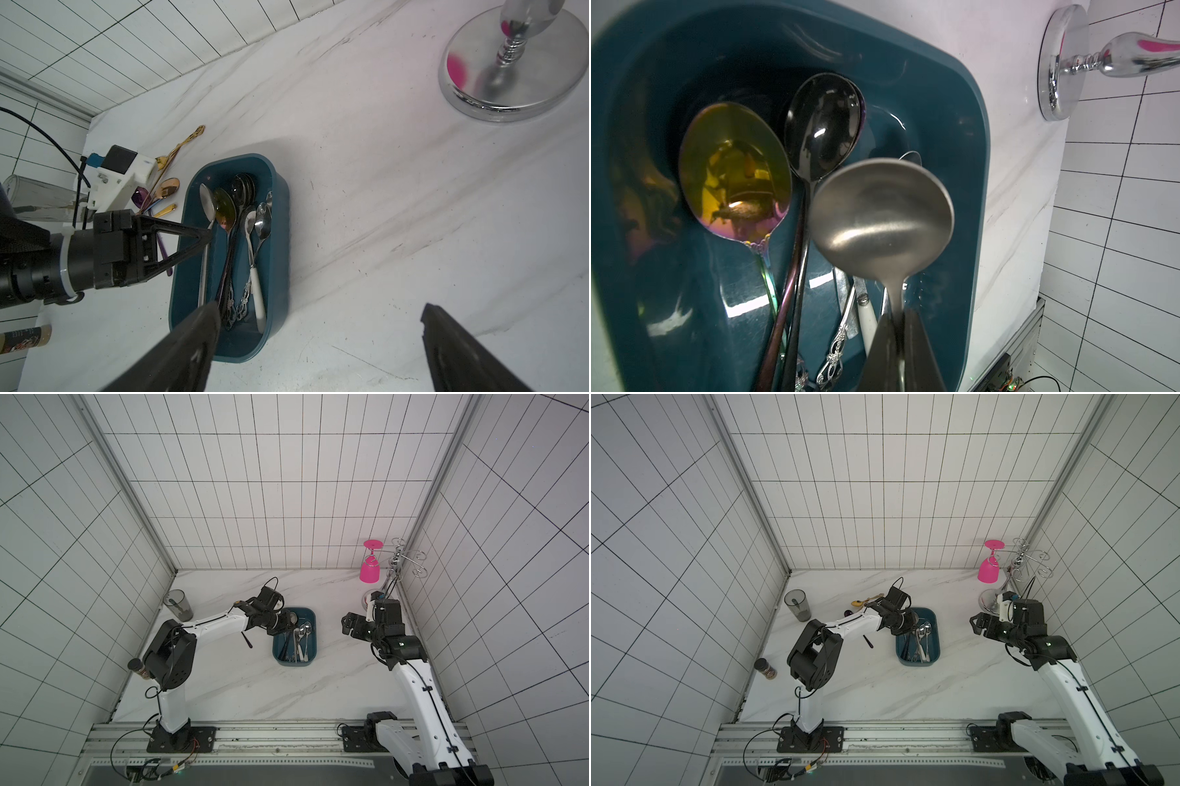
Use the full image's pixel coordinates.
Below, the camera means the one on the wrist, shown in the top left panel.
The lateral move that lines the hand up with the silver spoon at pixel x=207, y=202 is 18 cm left.
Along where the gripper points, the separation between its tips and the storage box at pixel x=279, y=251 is 17 cm.
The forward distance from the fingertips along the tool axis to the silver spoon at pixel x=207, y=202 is 26 cm.
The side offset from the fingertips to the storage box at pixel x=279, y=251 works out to 5 cm left.
